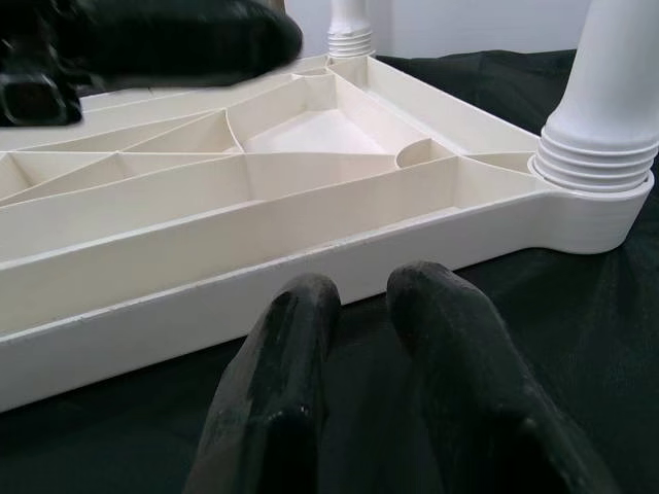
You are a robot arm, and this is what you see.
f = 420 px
which is deeper the point at 371,23 or the point at 421,134
the point at 371,23
Guess how far the point at 589,254 is from the lens. No need to be exact.
195 mm
Check the photo: how much farther is the point at 510,191 than the point at 303,340? No need to be exact.
129 mm
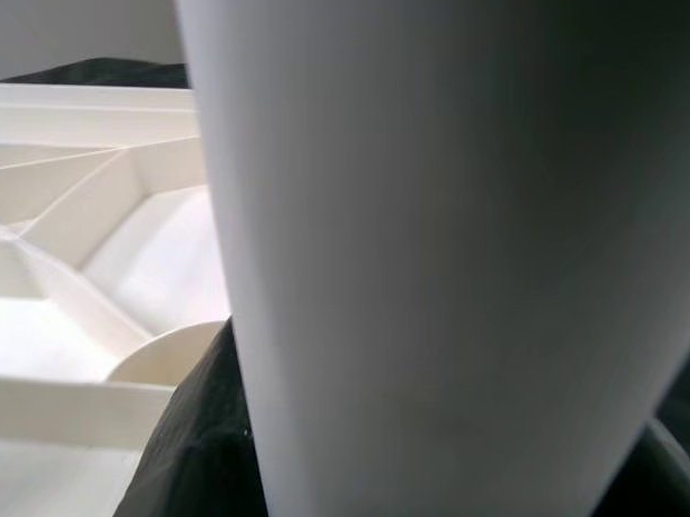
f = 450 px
which is deeper the point at 336,69 or the point at 139,275
the point at 139,275
Guess how far the point at 587,244 is from the lens. No need to be exact.
46 mm
